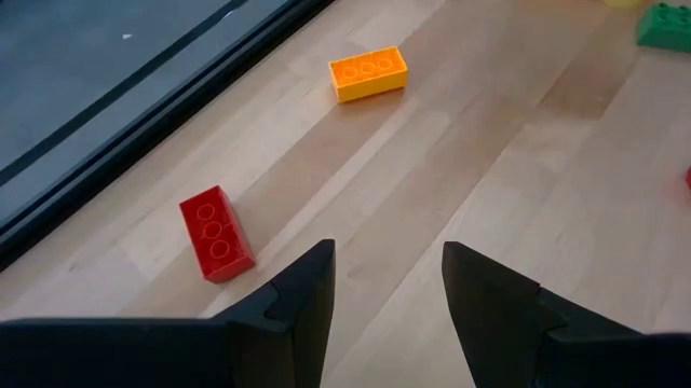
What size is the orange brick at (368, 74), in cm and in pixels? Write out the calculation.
Physical size ≈ 6.8 cm
Endpoints: (331, 84), (406, 64)
Size in pixels = √((406 - 331)² + (84 - 64)²) = 78 px
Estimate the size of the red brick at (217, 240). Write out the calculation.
Physical size ≈ 6.7 cm
Endpoints: (197, 194), (233, 277)
Size in pixels = √((233 - 197)² + (277 - 194)²) = 90 px
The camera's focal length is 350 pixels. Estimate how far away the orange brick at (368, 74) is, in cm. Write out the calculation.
Depth = focal length × physical size / size in pixels = 350 × 6.8 / 78 = 30.5 cm
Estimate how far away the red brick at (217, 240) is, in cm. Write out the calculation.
Depth = focal length × physical size / size in pixels = 350 × 6.7 / 90 = 26.1 cm
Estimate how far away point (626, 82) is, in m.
0.309
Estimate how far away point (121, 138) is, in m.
0.297
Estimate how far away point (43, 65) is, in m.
1.673
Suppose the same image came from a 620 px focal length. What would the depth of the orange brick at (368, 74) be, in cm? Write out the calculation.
Depth = focal length × physical size / size in pixels = 620 × 6.8 / 78 = 54.1 cm
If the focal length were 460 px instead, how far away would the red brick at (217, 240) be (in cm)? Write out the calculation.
Depth = focal length × physical size / size in pixels = 460 × 6.7 / 90 = 34.2 cm
